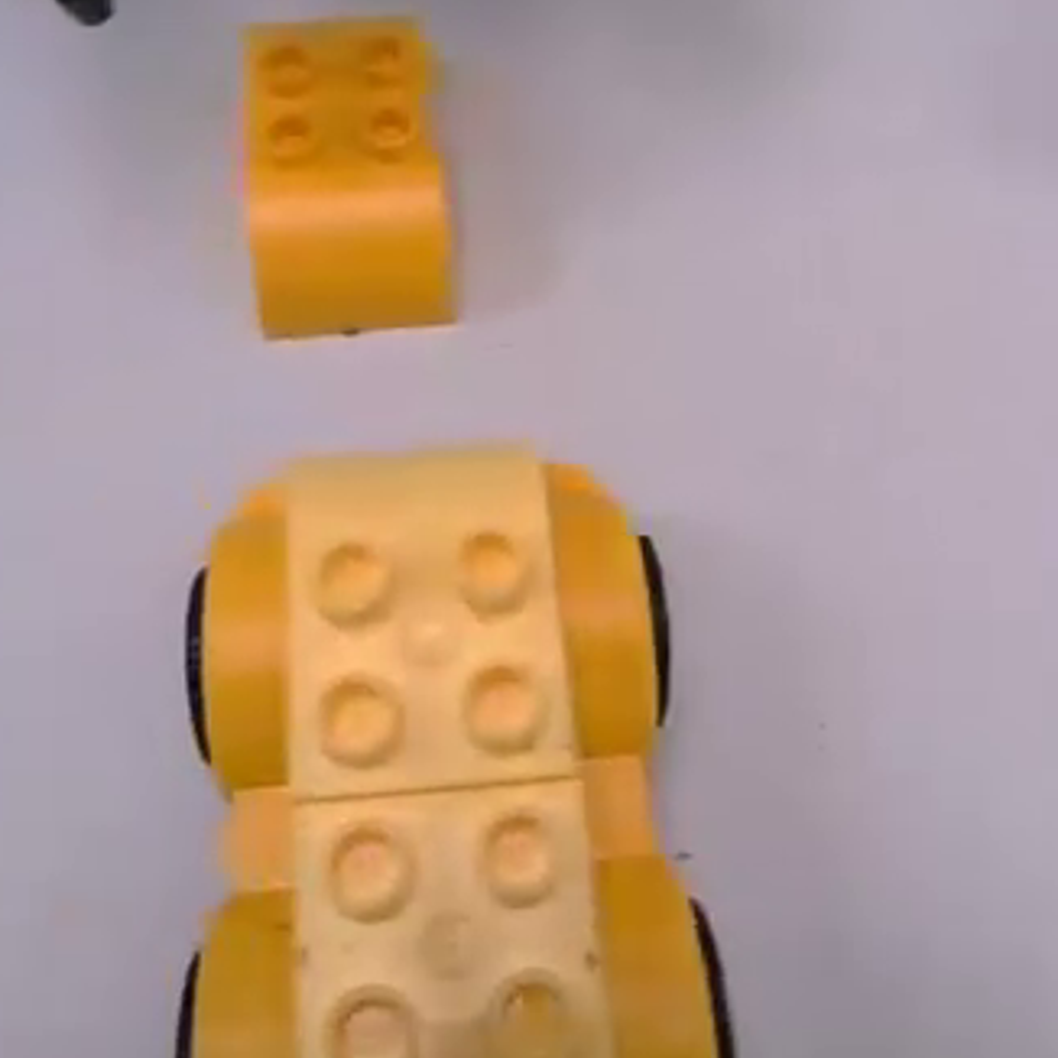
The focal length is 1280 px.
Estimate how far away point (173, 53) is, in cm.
24.4
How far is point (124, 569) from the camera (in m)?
0.19
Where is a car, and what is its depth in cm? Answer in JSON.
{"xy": [442, 809], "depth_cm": 13.6}
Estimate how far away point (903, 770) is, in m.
0.18
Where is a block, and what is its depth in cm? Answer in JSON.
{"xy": [352, 196], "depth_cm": 20.2}
